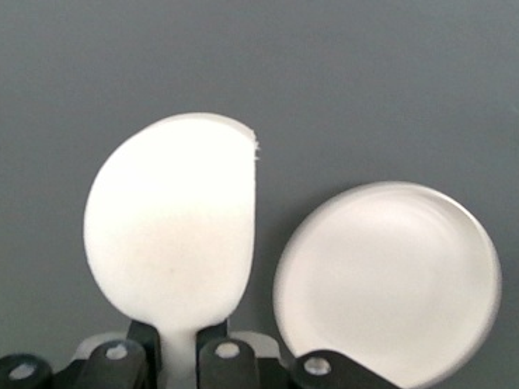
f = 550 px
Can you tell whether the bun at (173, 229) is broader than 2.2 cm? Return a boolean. True
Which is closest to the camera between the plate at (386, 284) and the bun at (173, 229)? bun
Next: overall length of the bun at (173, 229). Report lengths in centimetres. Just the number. 7.1
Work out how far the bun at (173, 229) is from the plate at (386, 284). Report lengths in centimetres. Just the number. 40.5
